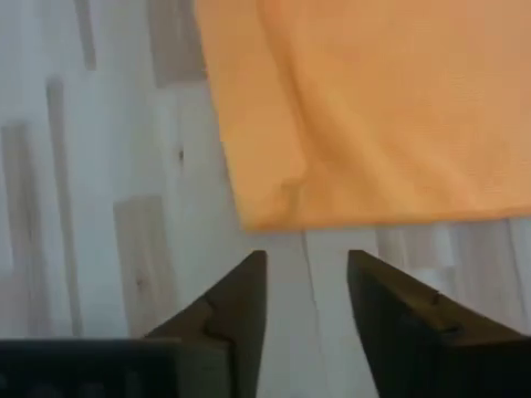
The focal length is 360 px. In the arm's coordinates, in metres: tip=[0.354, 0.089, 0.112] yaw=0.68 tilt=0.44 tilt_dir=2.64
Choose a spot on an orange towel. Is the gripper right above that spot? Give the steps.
Orange towel: pixel (418, 111)
Going straight down, the gripper lands at: (323, 237)
Error right in the picture ≈ 0.060 m
Error up in the picture ≈ 0.079 m
Picture right, in the arm's axes = (cos(yaw), sin(yaw)) = (cos(0.68), sin(0.68)) = (0.778, 0.629)
Picture up, in the arm's axes = (-sin(yaw), cos(yaw)) = (-0.629, 0.778)
Move = error right * picture right + error up * picture up = 0.060 * (0.778, 0.629) + 0.079 * (-0.629, 0.778) = (-0.003, 0.099) m
Target = tip + move = (0.354, 0.089) + (-0.003, 0.099) = (0.351, 0.188) m
Length of the move = sqrt((-0.003)^2 + 0.099^2) = 0.099 m
Lined up (within 0.02 m)? 0.099 >= 0.02, so no
